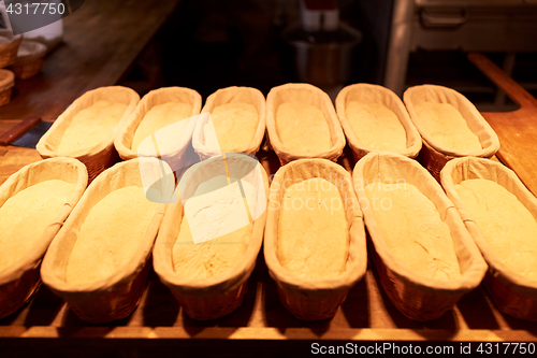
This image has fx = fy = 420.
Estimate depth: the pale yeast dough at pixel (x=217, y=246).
Around 67.9 centimeters
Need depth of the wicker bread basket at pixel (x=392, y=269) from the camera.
Around 59.7 centimeters
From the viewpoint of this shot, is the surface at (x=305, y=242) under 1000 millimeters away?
Yes
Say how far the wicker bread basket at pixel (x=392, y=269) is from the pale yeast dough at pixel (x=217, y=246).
Around 27.1 centimeters
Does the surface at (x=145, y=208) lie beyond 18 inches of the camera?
Yes
